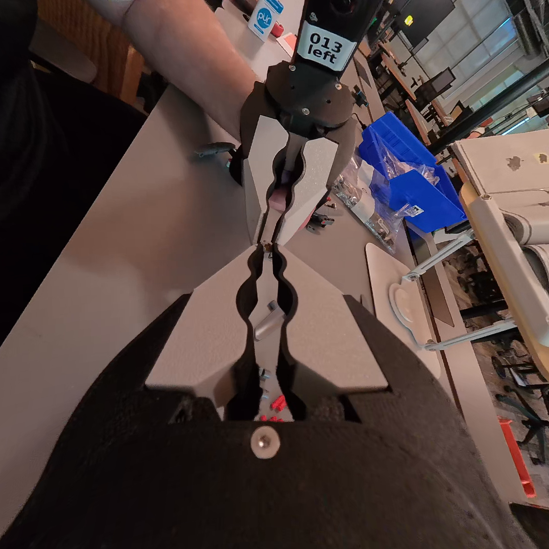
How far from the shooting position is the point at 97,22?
476 millimetres

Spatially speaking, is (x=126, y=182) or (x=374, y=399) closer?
(x=374, y=399)

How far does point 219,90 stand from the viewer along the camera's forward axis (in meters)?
0.290

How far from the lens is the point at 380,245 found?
51.3 centimetres

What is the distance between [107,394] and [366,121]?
1054mm

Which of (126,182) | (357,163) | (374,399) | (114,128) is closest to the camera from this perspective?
(374,399)

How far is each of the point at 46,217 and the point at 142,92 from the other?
1006 mm

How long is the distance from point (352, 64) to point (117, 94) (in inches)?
42.98

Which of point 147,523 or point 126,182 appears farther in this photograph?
point 126,182

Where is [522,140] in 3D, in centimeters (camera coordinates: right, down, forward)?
(41.3, -22.6, 42.3)

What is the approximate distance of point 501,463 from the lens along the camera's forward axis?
0.448 meters

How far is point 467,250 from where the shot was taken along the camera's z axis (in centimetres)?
415.6

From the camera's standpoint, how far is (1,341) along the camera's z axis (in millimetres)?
220

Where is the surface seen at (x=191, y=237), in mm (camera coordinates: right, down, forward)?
(-84, -38, 248)

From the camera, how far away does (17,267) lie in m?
0.212

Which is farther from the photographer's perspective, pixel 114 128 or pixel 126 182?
pixel 114 128

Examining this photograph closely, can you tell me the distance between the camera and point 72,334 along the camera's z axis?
6.39 inches

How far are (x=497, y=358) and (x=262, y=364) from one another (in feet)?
13.010

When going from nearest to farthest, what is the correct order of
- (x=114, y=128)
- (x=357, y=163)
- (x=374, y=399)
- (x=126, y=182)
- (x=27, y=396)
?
(x=374, y=399), (x=27, y=396), (x=126, y=182), (x=114, y=128), (x=357, y=163)

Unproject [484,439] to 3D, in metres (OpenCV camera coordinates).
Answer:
(0.362, 0.283, 0.445)

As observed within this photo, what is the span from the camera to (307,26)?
169 mm

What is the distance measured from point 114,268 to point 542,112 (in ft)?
8.944

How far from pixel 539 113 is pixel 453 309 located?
85.93 inches
